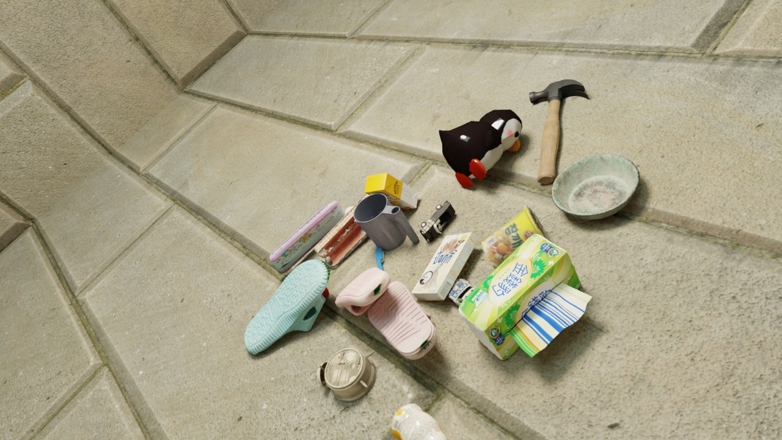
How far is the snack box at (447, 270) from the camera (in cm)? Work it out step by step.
Edges: (467, 232), (425, 300)
True size ≈ 15.6 cm
Size in the image = √((467 − 425)² + (300 − 232)²) = 80 px
Focal length ≈ 560 px
Depth = focal length × true size ÷ size in the image = 560 × 15.6 ÷ 80 = 109.2 cm
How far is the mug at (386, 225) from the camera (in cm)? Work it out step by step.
Edges: (372, 193), (415, 243)
True size ≈ 14.3 cm
Size in the image = √((415 − 372)² + (243 − 193)²) = 66 px
Depth = focal length × true size ÷ size in the image = 560 × 14.3 ÷ 66 = 121.3 cm
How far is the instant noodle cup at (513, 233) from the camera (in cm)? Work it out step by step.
Edges: (484, 253), (539, 220)
True size ≈ 11.7 cm
Size in the image = √((539 − 484)² + (253 − 220)²) = 64 px
Depth = focal length × true size ÷ size in the image = 560 × 11.7 ÷ 64 = 102.4 cm
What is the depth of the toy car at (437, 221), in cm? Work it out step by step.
Edges: (452, 206), (423, 237)
True size ≈ 9.1 cm
Size in the image = √((452 − 423)² + (237 − 206)²) = 42 px
Depth = focal length × true size ÷ size in the image = 560 × 9.1 ÷ 42 = 121.3 cm
